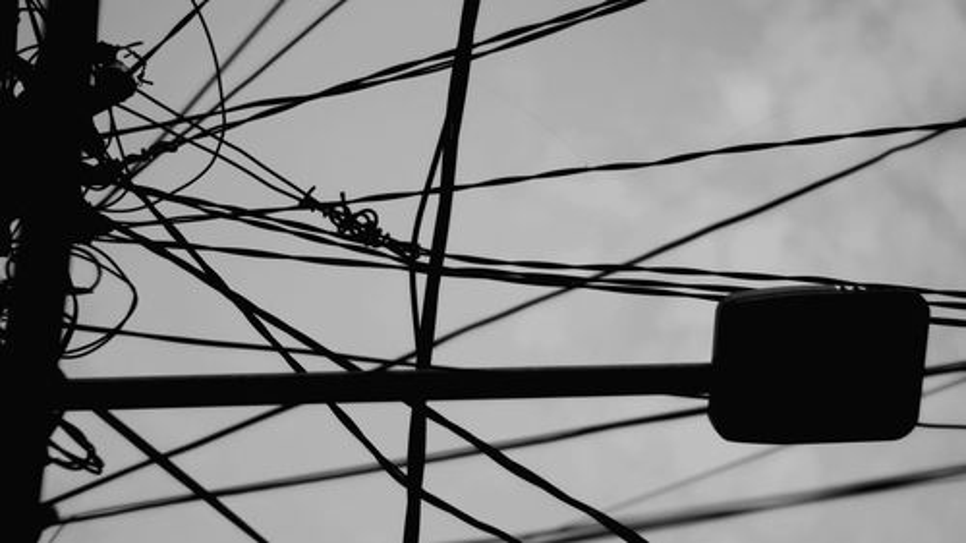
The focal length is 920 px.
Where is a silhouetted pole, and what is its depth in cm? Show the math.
Location: (387, 387)
Edge pixels: (62, 393), (706, 375)
Size in pixels = sqrt((706 - 62)^2 + (393 - 375)^2) = 644 px
Physical size ≈ 133.0 cm
Distance from the camera = focal length * physical size / size in pixels = 920 * 133.0 / 644 = 190.0 cm
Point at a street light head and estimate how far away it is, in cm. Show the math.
Location: (818, 364)
Edge pixels: (713, 375), (924, 354)
Size in pixels = sqrt((924 - 713)^2 + (375 - 354)^2) = 212 px
Physical size ≈ 43.7 cm
Distance from the camera = focal length * physical size / size in pixels = 920 * 43.7 / 212 = 189.6 cm
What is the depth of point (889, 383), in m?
1.90
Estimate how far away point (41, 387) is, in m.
2.04
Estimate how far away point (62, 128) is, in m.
2.44
